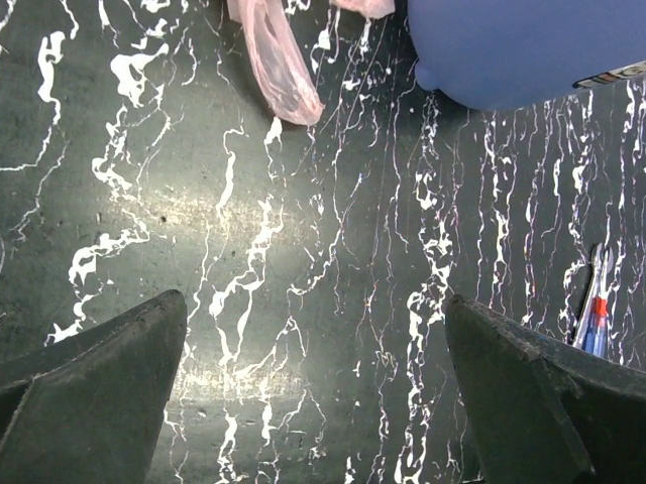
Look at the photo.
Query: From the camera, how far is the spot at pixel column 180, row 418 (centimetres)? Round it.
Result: approx. 35 centimetres
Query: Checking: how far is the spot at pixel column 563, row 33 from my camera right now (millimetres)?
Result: approx. 348 millimetres
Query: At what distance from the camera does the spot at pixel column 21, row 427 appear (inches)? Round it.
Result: approx. 3 inches
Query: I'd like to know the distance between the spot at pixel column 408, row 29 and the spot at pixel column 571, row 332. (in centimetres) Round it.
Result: approx. 47 centimetres
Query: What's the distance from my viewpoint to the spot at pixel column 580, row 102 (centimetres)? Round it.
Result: approx. 65 centimetres
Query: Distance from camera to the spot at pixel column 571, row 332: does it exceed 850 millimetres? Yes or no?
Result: no
